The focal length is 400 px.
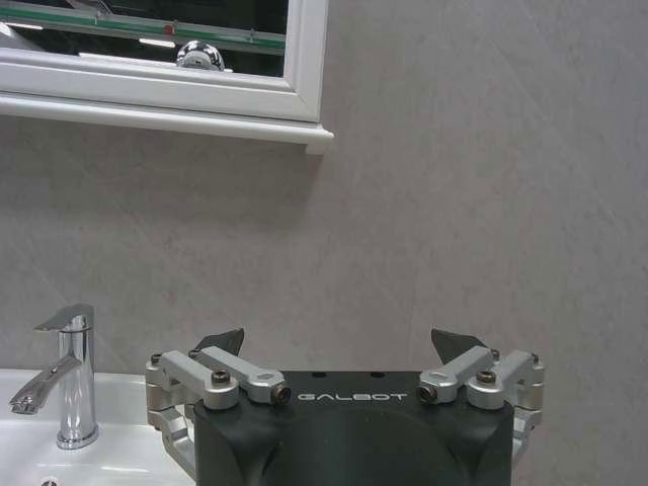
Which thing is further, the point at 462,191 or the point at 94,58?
the point at 462,191

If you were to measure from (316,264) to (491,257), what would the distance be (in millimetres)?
282

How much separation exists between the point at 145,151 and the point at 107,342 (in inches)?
11.66

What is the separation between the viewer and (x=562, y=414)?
2.178ft

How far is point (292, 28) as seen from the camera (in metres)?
0.474

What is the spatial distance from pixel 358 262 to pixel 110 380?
16.26 inches

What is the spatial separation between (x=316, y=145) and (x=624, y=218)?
52.1 cm

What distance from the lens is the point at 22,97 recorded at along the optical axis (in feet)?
1.498

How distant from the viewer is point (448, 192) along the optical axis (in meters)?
0.613

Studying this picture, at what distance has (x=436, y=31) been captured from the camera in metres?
0.587

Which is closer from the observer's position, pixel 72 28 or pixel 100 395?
pixel 72 28

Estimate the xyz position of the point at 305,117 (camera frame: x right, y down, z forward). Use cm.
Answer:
(-1.7, -15.7, 48.2)

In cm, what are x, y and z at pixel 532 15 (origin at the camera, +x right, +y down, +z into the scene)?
(32.6, -35.2, 59.4)

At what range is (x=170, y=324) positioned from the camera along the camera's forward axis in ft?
1.975

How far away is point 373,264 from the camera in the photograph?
0.616 metres

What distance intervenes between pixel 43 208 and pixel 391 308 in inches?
21.47

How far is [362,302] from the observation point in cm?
62.1

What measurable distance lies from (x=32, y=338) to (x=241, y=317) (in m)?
0.316

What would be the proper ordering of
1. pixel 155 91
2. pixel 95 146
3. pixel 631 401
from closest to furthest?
1. pixel 155 91
2. pixel 95 146
3. pixel 631 401

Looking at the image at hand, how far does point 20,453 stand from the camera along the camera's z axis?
511 mm

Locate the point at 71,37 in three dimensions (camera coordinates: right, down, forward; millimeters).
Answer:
(-313, -263, 492)

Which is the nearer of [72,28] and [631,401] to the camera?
[72,28]

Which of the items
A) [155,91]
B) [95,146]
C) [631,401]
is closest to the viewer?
[155,91]
